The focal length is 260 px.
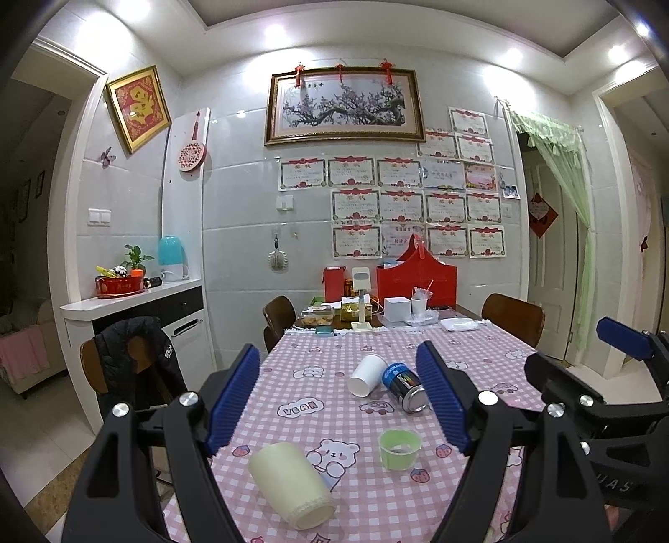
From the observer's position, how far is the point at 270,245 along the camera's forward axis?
1449 mm

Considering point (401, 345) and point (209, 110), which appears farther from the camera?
point (209, 110)

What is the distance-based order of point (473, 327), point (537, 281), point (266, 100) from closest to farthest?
1. point (473, 327)
2. point (266, 100)
3. point (537, 281)

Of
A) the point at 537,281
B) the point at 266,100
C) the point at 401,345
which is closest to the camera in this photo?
the point at 401,345

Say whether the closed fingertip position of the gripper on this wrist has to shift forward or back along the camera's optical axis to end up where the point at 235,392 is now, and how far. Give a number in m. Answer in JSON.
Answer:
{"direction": "back", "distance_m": 0.043}

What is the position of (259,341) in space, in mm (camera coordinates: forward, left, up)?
(1524, 478, -388)

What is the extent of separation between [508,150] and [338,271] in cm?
141.2

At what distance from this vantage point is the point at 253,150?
4.532ft

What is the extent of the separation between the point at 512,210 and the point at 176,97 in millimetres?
2549

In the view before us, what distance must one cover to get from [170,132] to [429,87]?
1816mm

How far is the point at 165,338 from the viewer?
2.827 ft

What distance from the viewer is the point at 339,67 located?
1.248m

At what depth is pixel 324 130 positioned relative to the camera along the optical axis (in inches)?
52.56

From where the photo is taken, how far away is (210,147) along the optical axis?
1386 mm

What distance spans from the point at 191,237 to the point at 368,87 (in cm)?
147.2

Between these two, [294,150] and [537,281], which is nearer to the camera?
[294,150]

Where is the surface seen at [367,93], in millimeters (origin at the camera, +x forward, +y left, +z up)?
(1286, -191, 1150)

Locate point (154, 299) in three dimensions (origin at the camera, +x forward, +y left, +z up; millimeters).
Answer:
(1005, 869, -94)

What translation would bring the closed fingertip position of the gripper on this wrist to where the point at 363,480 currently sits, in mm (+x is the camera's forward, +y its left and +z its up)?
(147, -37, -245)

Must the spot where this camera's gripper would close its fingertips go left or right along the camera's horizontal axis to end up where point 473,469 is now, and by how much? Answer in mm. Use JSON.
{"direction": "right", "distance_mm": 37}

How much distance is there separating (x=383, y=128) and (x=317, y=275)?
3.155 feet

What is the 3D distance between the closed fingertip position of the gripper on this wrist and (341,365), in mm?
568

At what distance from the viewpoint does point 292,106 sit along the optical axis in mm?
1320

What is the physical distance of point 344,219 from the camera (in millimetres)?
1411

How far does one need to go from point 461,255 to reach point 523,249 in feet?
1.644

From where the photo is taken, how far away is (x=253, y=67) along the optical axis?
1293mm
